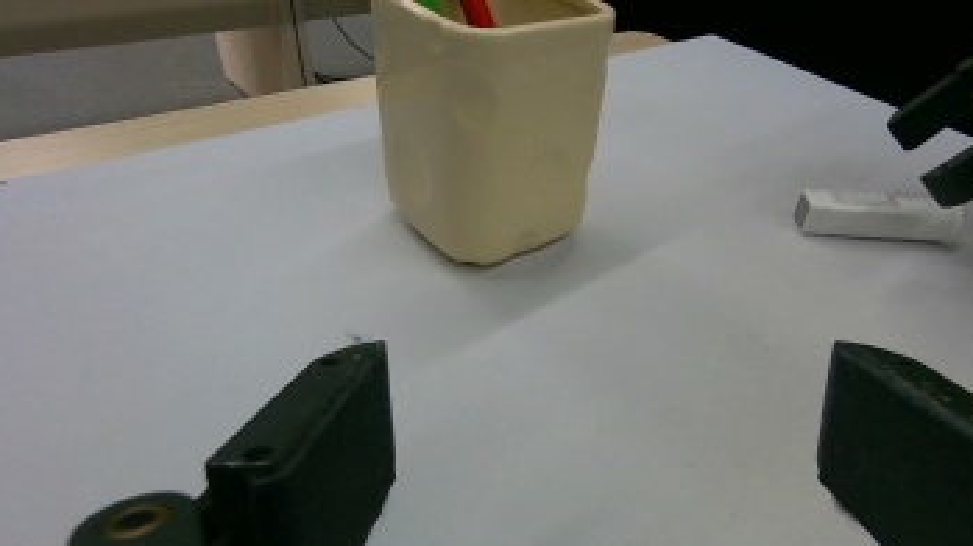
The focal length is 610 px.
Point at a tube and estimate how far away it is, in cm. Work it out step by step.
Position in the image: (876, 215)
Endpoints: (795, 211), (959, 222)
Size in the image = √((959 − 795)² + (222 − 211)²) = 164 px
Real size ≈ 9.2 cm
Depth = focal length × real size ÷ size in the image = 610 × 9.2 ÷ 164 = 34.2 cm
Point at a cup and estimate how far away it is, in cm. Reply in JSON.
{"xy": [492, 126], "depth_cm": 23.7}
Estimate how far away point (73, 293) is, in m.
0.255
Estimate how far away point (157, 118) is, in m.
0.423
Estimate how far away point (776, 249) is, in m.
0.340
